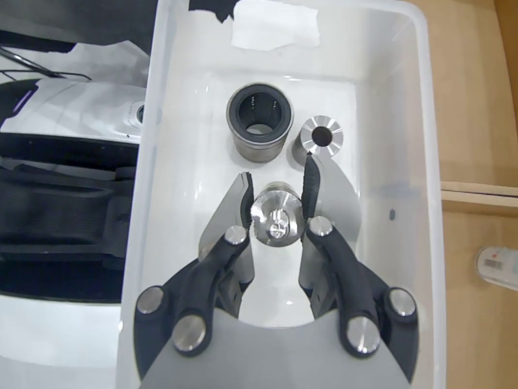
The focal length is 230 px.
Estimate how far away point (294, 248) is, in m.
0.235
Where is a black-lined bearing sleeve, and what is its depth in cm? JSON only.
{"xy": [258, 121], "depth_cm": 23.4}
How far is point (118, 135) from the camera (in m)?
0.449
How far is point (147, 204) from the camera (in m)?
0.138
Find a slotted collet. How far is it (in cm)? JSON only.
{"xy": [320, 136], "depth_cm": 20.6}
